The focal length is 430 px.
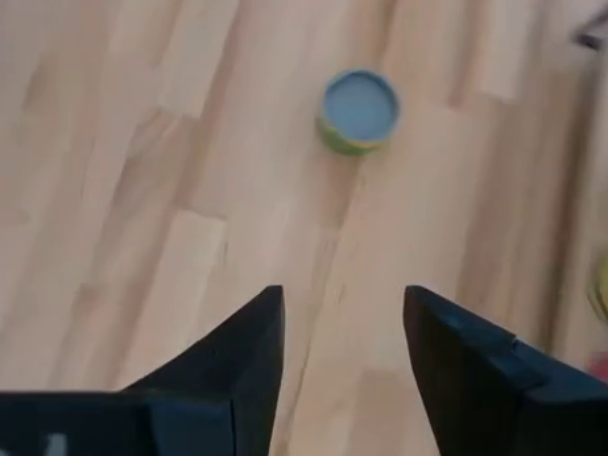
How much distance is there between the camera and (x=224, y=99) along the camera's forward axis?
372 mm

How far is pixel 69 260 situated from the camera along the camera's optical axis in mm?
339

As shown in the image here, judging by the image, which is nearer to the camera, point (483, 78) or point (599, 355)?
point (599, 355)

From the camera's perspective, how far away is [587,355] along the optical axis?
1.077 ft

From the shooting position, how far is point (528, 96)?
407mm

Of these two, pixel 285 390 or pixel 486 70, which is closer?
pixel 285 390

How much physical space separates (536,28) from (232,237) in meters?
0.360

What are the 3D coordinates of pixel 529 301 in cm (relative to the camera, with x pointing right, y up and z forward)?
(19.9, -6.5, 37.6)

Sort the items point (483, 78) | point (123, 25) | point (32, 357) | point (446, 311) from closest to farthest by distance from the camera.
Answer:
point (446, 311), point (32, 357), point (123, 25), point (483, 78)

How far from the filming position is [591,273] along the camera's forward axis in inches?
13.20

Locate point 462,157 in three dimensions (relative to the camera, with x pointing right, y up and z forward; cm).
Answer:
(14.4, 6.4, 39.0)

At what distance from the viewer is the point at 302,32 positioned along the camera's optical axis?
39.1cm

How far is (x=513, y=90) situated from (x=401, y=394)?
29.9cm

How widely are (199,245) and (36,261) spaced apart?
12.5 cm

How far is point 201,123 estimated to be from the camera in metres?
0.367

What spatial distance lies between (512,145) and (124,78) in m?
0.350

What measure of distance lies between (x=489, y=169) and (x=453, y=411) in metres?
0.354

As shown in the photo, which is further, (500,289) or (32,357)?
(500,289)

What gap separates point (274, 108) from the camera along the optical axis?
376 millimetres

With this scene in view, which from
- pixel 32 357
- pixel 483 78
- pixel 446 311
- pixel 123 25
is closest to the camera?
pixel 446 311

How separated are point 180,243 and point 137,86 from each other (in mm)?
139

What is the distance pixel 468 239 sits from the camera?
0.378m

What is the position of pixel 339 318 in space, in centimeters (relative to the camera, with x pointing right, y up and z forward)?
(2.9, -7.4, 35.6)
